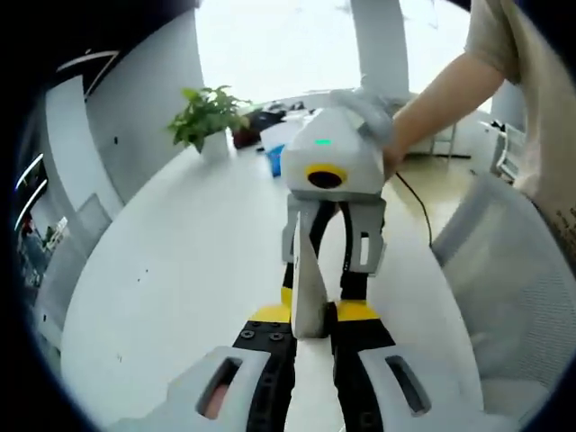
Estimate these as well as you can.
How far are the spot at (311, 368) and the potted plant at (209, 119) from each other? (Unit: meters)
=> Approx. 0.809m.
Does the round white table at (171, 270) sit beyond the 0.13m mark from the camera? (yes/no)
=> Yes.
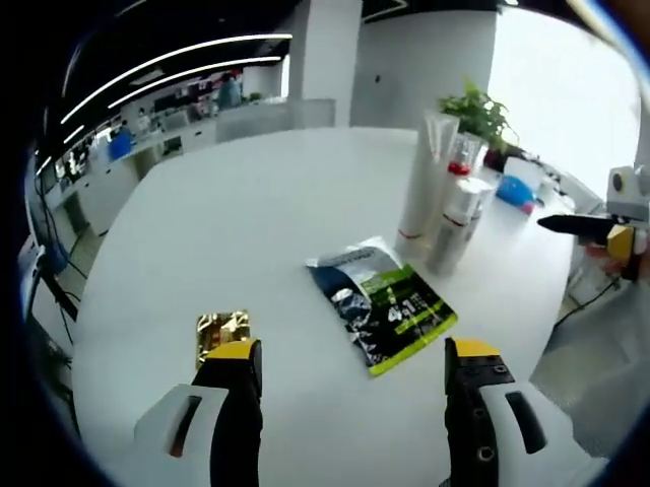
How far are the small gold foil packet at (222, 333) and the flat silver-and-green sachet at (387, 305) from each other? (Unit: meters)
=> Approx. 0.174m.
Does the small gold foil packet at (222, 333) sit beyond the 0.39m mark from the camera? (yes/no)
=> No.
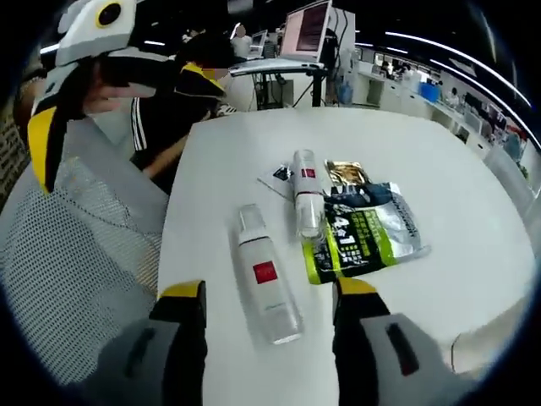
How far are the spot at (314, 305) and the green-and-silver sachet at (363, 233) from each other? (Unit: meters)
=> Approx. 0.091m.
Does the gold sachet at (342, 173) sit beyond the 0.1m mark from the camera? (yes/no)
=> Yes.
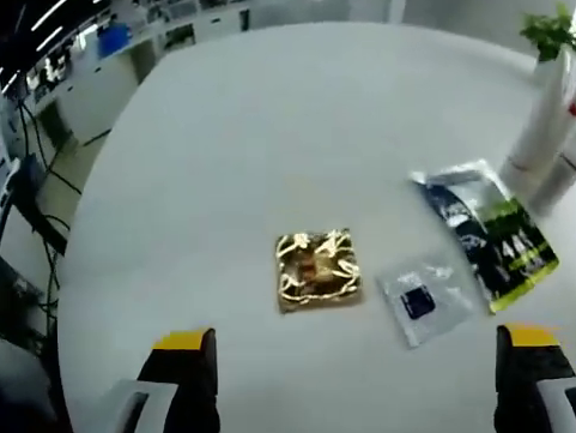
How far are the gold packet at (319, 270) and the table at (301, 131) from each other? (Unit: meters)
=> Approx. 0.182m.
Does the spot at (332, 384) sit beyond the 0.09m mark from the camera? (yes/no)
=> Yes.
